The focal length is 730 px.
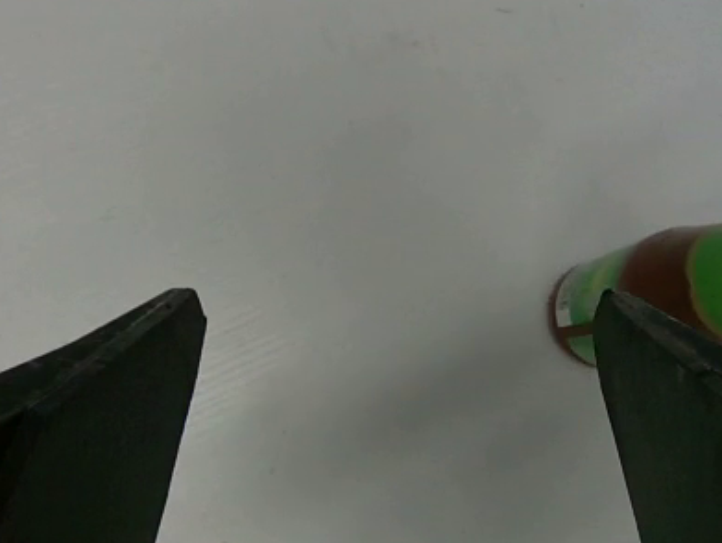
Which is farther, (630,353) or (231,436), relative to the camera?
(231,436)

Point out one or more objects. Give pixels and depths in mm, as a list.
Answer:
- worktop (272, 6): 373 mm

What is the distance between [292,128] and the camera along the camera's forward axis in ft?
1.19

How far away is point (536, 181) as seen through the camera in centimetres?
37.2

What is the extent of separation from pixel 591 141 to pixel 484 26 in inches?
3.34

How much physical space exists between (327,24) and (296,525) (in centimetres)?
24.5

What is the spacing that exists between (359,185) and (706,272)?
7.03 inches

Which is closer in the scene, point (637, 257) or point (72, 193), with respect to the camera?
point (637, 257)

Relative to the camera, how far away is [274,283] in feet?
1.15

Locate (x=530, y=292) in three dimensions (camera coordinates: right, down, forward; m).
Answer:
(0.085, 0.010, 0.363)

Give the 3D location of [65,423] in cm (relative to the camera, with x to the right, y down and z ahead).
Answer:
(-3.7, 1.9, 9.5)

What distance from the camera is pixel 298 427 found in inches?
13.46

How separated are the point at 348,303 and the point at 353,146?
0.08m

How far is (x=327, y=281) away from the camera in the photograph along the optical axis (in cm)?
35.4

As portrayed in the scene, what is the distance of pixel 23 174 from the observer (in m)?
0.35

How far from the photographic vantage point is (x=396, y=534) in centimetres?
33.9

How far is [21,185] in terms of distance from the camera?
0.35 meters
